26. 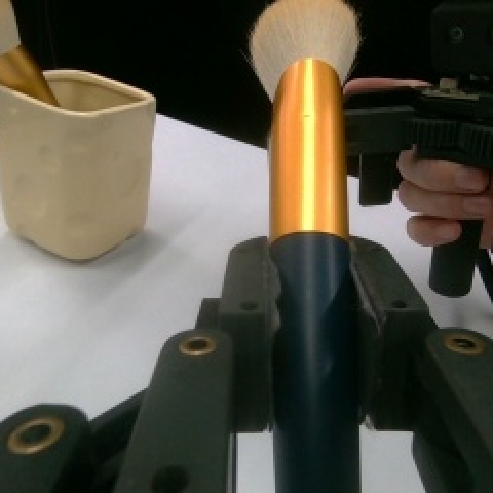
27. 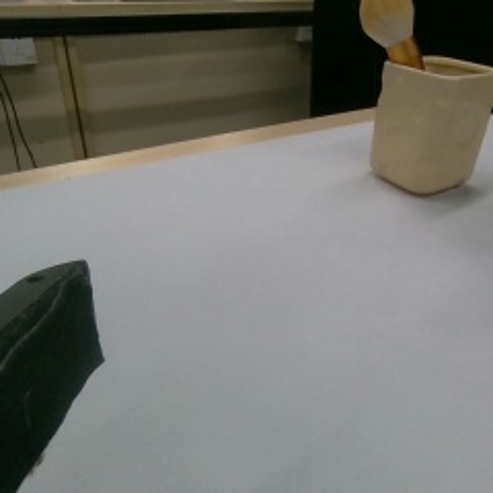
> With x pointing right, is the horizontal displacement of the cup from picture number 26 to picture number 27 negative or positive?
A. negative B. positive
B
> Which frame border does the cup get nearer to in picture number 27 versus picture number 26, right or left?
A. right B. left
A
